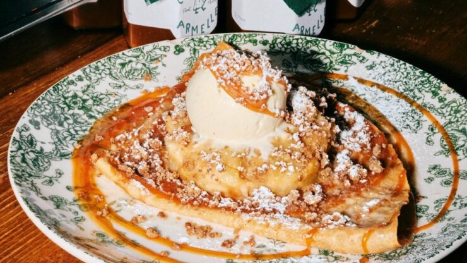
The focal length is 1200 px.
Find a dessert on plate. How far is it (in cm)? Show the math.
Location: (259, 157)
Opposite edges: (104, 117), (411, 200)
Span in the image = √((411 − 104)² + (200 − 117)²) = 318 px
True span ≈ 18.2 cm
Depth = focal length × true span ÷ span in the image = 1200 × 18.2 ÷ 318 = 68.7 cm
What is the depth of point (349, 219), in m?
0.658
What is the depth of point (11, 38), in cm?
80.9
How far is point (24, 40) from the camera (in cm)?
82.5
